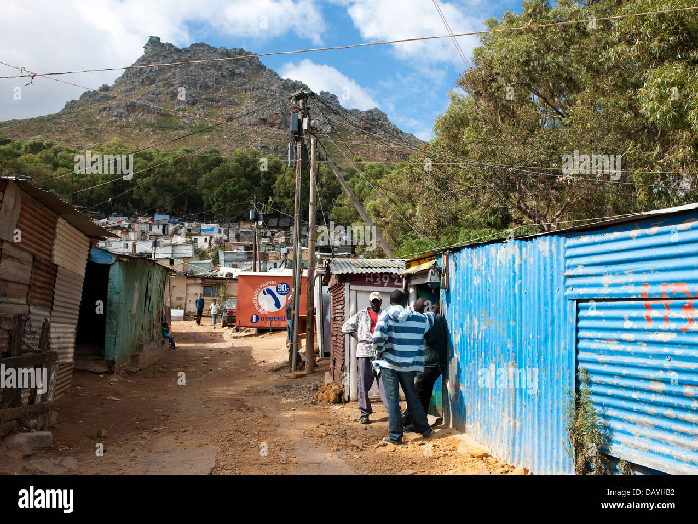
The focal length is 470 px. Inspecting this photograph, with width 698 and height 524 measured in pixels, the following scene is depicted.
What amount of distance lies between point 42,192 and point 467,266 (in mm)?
5951

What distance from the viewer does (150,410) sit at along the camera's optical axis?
29.0ft

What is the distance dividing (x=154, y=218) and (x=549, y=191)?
55.7 m

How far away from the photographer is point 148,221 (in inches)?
2342

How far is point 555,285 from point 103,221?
2506 inches

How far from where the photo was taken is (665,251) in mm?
3389

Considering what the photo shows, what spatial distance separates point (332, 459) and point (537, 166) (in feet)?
42.0

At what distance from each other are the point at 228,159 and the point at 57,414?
6419 cm

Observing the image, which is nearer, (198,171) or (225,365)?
(225,365)

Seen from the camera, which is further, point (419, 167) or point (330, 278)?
point (419, 167)

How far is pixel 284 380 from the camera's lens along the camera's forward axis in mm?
12210

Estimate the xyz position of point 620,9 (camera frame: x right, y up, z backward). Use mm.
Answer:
(7792, 7251, -13666)

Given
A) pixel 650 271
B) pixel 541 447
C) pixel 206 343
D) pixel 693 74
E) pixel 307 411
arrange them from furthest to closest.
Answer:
pixel 206 343
pixel 693 74
pixel 307 411
pixel 541 447
pixel 650 271

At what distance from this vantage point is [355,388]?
31.6 feet

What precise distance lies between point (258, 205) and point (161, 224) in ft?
41.2

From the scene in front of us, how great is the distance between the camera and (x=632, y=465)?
367 centimetres

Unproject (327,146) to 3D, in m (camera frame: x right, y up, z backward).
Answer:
(-3.38, 18.32, -75.11)

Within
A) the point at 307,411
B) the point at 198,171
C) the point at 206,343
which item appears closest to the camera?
the point at 307,411

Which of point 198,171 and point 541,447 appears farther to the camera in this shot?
point 198,171

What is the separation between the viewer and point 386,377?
6511mm

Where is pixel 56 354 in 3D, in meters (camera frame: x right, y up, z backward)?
(-3.82, -1.20, -6.16)

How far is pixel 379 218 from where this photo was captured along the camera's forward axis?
3220cm

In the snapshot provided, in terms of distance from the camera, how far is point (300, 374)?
12525 mm
